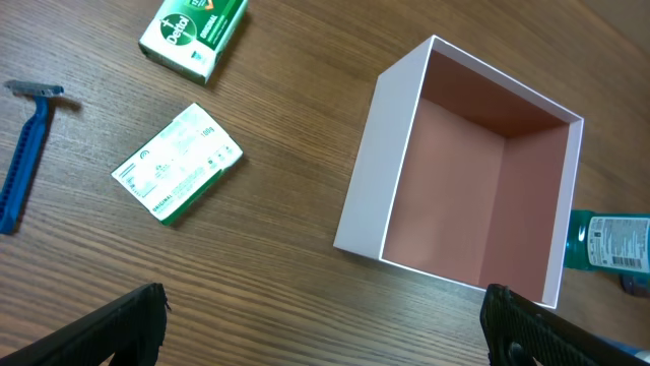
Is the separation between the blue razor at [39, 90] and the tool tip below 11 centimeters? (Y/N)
N
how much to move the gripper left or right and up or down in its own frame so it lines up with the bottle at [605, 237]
right: 32.2 centimeters, then down: 14.8 centimeters
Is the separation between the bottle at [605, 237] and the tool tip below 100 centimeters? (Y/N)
Y
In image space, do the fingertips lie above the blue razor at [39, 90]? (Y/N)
N
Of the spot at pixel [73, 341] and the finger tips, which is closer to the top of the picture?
the finger tips
